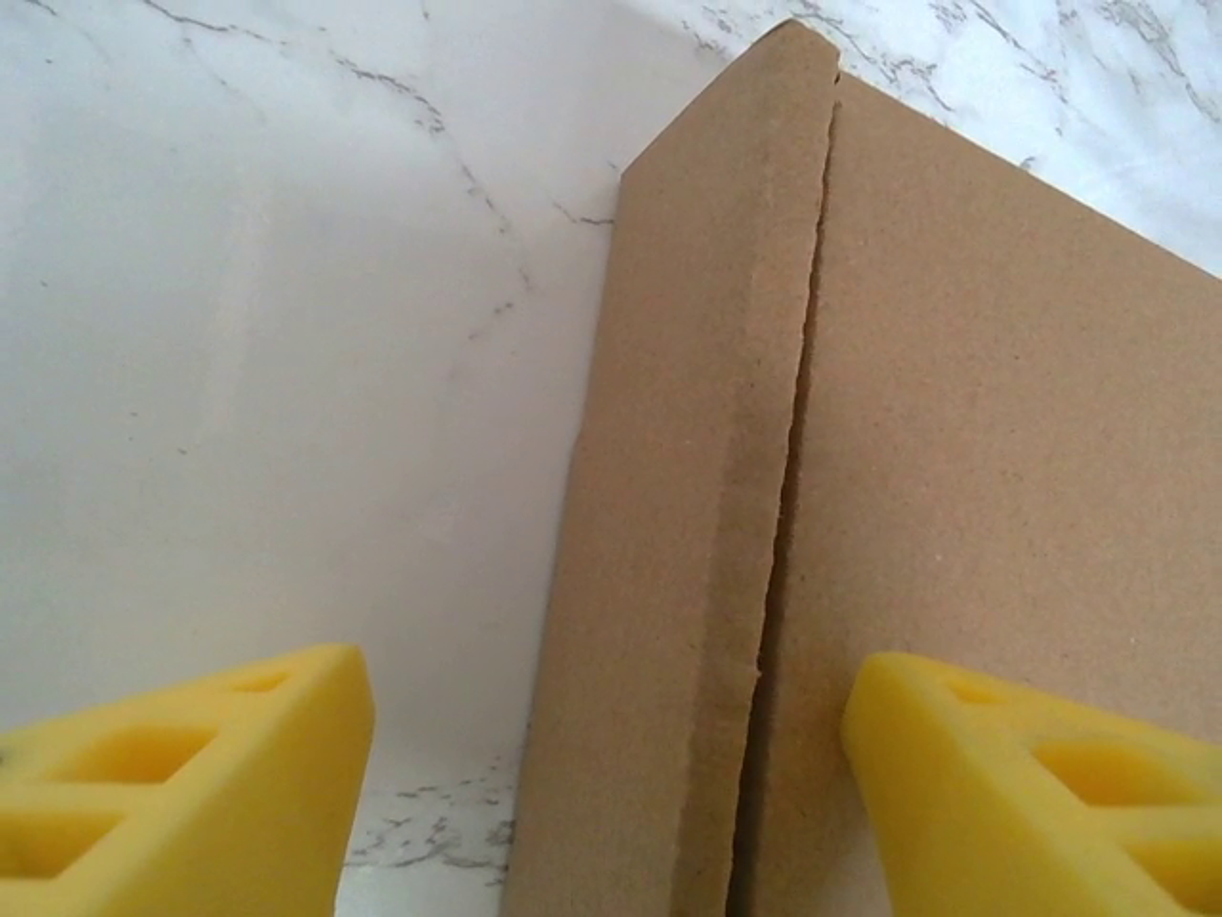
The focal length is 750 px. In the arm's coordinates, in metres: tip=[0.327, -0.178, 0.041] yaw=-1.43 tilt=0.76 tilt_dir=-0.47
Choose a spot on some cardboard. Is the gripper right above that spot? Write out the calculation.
Cardboard: pixel (999, 507)
Where the gripper would land: (528, 649)
Error right in the picture ~ 0.060 m
Error up in the picture ~ 0.024 m
Picture right, in the arm's axes = (cos(yaw), sin(yaw)) = (cos(-1.43), sin(-1.43)) = (0.140, -0.990)
Picture up, in the arm's axes = (-sin(yaw), cos(yaw)) = (0.990, 0.140)
Move = error right * picture right + error up * picture up = 0.060 * (0.140, -0.990) + 0.024 * (0.990, 0.140) = (0.032, -0.056) m
New position = tip + move = (0.327, -0.178) + (0.032, -0.056) = (0.359, -0.234) m
Length of the move = sqrt(0.032**2 + (-0.056)**2) = 0.064 m
Lined up (within 0.02 m)? 0.064 >= 0.02, so no
